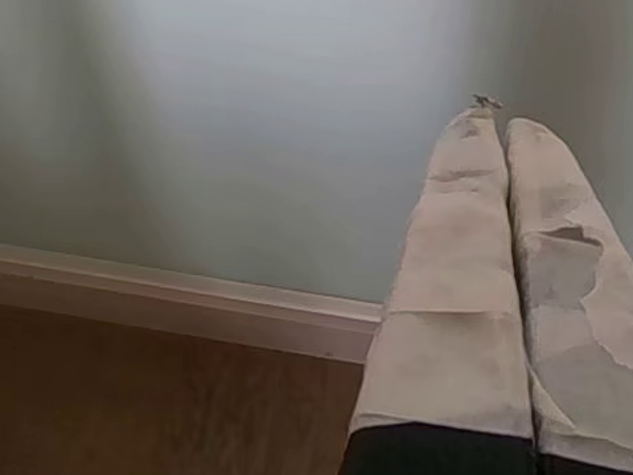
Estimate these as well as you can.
Pick the farther one: the spot at [295, 301] or the spot at [398, 4].
Answer:
the spot at [295, 301]
Estimate the camera's range to the spot at [321, 15]. [millimetres] A rough figure will do.
Answer:
589 millimetres
How far do you reckon the spot at [189, 95] is from the spot at [321, 15] (millimetres)? A rough figure will do.
Answer:
143 millimetres
closer one? the spot at [189, 95] / the spot at [140, 345]
Answer:
the spot at [189, 95]
